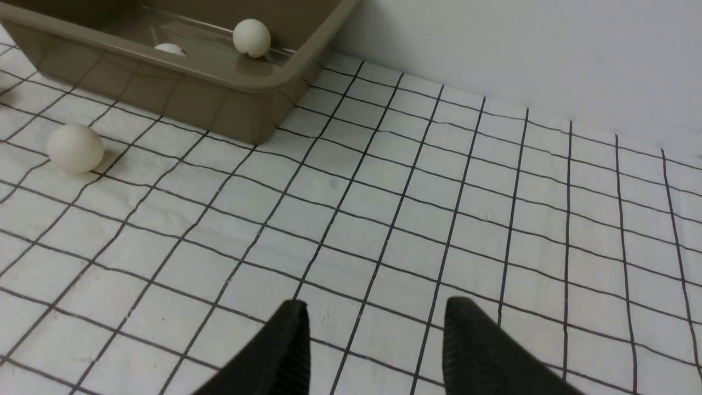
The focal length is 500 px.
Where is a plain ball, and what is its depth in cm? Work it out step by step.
Pixel: (74, 143)
Edges: (57, 166), (93, 130)
Size in the image = √((93 - 57)² + (166 - 130)²) = 51 px
True size ≈ 3.9 cm
Distance from the camera = focal length · true size / size in the image = 500 · 3.9 / 51 = 38.2 cm
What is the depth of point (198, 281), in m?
0.359
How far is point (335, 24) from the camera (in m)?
0.452
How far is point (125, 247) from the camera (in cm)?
37.0
